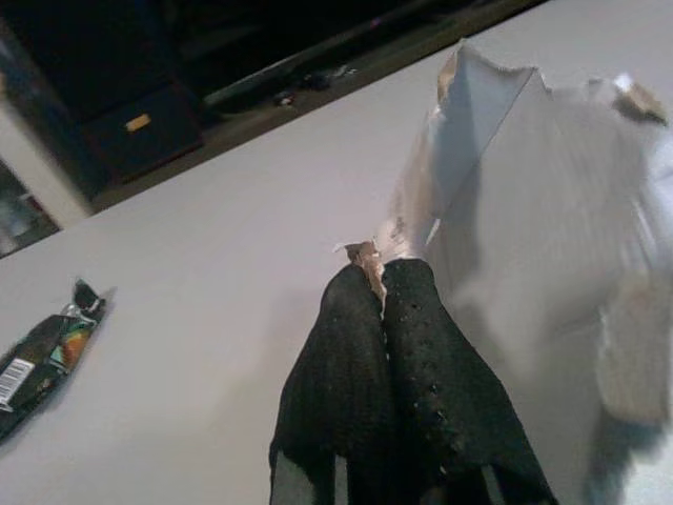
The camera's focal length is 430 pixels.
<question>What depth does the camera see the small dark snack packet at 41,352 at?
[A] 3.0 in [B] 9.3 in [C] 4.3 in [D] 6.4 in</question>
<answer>B</answer>
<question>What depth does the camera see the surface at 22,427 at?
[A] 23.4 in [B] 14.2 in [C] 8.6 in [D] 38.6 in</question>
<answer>C</answer>
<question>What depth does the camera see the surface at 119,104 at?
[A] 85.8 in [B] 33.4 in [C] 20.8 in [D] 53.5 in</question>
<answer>B</answer>
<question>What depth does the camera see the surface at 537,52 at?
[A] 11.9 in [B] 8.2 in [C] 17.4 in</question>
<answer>C</answer>
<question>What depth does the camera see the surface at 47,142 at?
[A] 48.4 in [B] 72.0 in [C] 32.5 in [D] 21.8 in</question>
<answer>C</answer>
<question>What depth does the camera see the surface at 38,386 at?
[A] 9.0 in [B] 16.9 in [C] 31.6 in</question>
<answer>A</answer>
